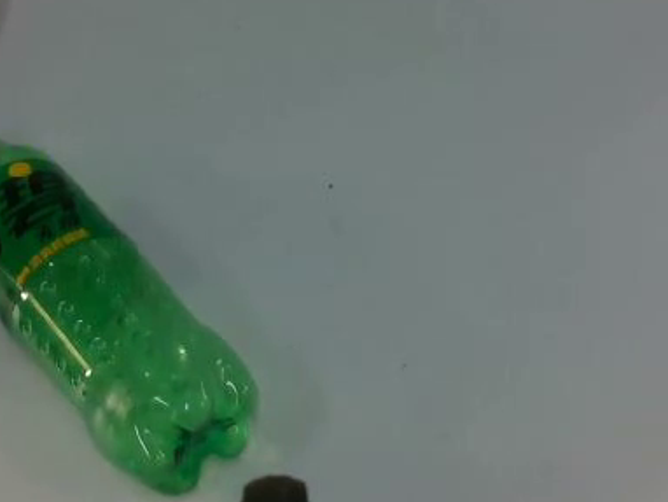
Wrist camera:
**Question:** Let me check the distance from the surface at (35,492) to the surface at (114,237).
**Answer:** about 4.3 inches

**Question:** Do you think the surface at (35,492) or the surface at (549,48) is closer to the camera?
**Answer:** the surface at (35,492)

**Question:** Are the camera and the surface at (158,287) separated by more than 11 inches? Yes or no?
**Answer:** yes

